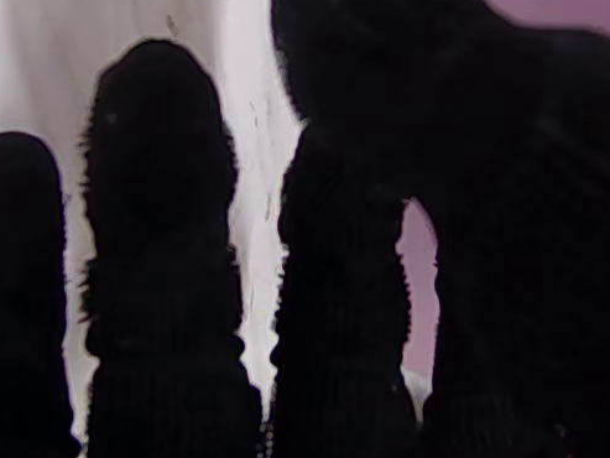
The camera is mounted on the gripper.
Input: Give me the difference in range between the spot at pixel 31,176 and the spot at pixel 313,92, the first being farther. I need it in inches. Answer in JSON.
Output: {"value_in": 1.5}
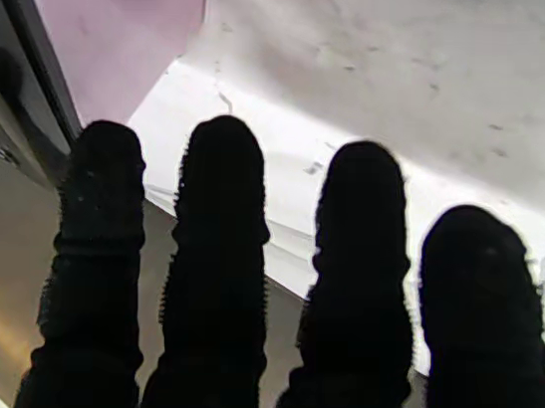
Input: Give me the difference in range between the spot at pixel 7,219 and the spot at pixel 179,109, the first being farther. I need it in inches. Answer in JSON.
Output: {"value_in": 7.7}
